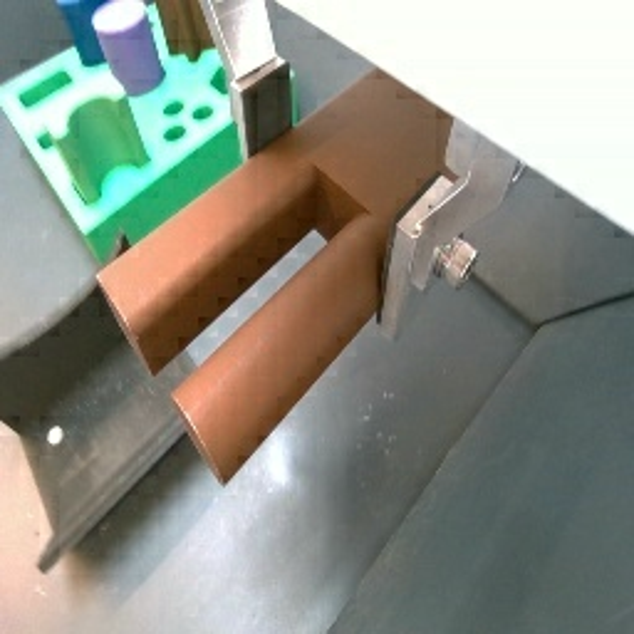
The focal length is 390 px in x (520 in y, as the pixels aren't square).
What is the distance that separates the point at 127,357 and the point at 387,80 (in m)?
0.244

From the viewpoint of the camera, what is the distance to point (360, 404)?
28.1cm

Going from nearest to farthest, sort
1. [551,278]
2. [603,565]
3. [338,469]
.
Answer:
[603,565]
[338,469]
[551,278]

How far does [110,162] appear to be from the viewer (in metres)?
0.333

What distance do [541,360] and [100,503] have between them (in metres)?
0.290

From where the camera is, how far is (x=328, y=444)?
0.269m

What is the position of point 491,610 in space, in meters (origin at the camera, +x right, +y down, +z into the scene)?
(0.081, 0.098, 0.171)

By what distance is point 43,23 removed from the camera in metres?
0.520

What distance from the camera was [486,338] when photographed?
29.8cm

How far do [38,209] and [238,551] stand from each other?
34.5cm

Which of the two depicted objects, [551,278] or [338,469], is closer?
[338,469]

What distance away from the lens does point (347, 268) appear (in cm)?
12.5

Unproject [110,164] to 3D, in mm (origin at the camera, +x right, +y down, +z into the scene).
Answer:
(-174, -100, 334)

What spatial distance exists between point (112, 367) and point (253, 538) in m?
0.151

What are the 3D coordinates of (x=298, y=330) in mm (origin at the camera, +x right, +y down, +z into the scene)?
(-3, 3, 115)

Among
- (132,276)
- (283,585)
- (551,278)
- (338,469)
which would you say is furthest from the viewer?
(551,278)

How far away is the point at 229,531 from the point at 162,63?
36.6 cm

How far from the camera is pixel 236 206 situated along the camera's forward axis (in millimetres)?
137

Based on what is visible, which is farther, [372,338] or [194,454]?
[372,338]

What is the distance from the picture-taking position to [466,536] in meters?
0.203

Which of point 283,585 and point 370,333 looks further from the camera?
point 370,333

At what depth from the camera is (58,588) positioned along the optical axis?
0.239m

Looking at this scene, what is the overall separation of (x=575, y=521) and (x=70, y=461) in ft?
0.996
